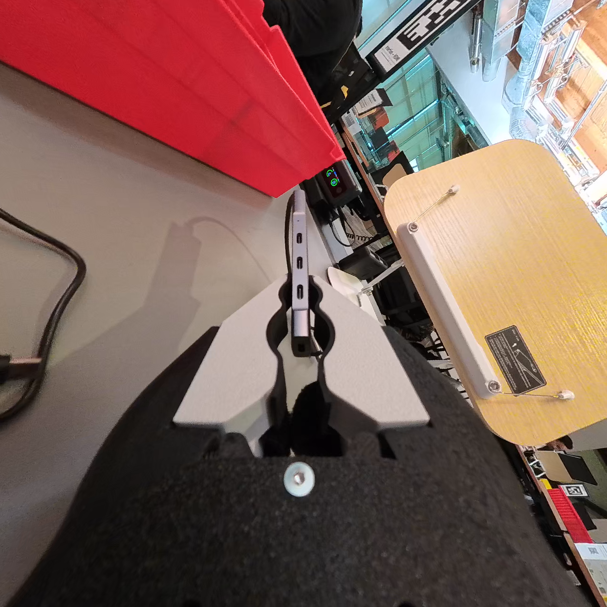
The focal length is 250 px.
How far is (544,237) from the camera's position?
311 mm

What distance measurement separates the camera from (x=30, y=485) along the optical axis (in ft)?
0.272

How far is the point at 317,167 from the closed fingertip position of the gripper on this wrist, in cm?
21.7

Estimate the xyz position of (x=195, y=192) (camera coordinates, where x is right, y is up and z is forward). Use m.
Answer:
(-0.092, 0.095, 0.217)

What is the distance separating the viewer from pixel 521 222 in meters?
0.315

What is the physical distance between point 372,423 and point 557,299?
0.364m

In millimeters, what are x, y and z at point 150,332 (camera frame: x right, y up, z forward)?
(-82, -15, 136)

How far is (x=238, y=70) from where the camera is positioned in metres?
0.170

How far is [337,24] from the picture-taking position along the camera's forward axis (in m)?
0.841

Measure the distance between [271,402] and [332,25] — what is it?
1214 mm

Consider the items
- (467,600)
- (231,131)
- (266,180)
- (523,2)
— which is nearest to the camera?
(467,600)

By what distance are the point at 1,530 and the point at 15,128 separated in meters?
0.168

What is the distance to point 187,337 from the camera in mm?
153

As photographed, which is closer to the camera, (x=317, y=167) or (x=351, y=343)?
(x=351, y=343)

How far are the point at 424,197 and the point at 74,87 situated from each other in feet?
1.115

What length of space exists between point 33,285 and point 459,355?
1.122 ft

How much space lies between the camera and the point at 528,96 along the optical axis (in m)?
3.566

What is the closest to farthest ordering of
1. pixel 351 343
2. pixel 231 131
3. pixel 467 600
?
pixel 467 600 → pixel 351 343 → pixel 231 131

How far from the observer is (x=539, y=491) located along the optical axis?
214.2 centimetres

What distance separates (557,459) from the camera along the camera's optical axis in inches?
121.09

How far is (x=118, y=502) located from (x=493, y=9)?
5.519 meters

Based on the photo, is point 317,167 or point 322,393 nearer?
point 322,393

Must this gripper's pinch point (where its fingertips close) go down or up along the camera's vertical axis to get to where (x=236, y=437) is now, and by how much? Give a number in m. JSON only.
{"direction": "down", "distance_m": 0.047}

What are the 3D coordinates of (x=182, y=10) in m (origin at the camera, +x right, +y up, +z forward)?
(-0.063, 0.152, 0.132)

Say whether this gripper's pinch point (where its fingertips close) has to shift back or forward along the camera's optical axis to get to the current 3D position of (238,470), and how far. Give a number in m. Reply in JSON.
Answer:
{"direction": "back", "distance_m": 0.101}

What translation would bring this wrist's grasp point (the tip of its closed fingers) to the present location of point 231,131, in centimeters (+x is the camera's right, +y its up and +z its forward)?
(-6.0, 13.1, 6.4)

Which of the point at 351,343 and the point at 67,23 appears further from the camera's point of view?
the point at 67,23
